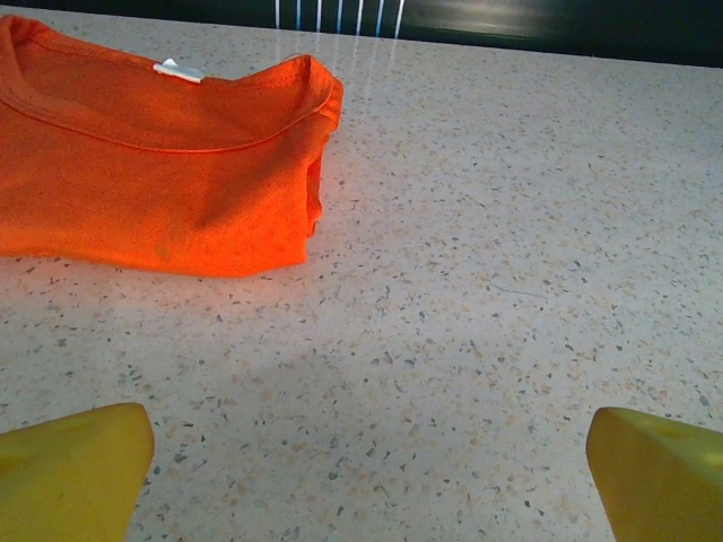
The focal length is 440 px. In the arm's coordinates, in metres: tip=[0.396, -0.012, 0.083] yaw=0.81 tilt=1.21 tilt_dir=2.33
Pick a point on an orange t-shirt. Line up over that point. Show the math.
Orange t-shirt: pixel (133, 166)
Spot straight below the gripper: (336, 515)
Offset right in the image ≈ -0.108 m
Offset up in the image ≈ 0.138 m
Image right, in the arm's axes = (cos(yaw), sin(yaw)) = (cos(0.81), sin(0.81)) = (0.689, 0.724)
Image up, in the arm's axes = (-sin(yaw), cos(yaw)) = (-0.724, 0.689)
Move = offset right * image right + offset up * image up = -0.108 * (0.689, 0.724) + 0.138 * (-0.724, 0.689) = (-0.174, 0.017) m
New position = tip + move = (0.396, -0.012) + (-0.174, 0.017) = (0.222, 0.005) m
Distance to move = sqrt((-0.174)^2 + 0.017^2) = 0.175 m
Already lined up (within 0.02 m)? 0.175 >= 0.02, so no
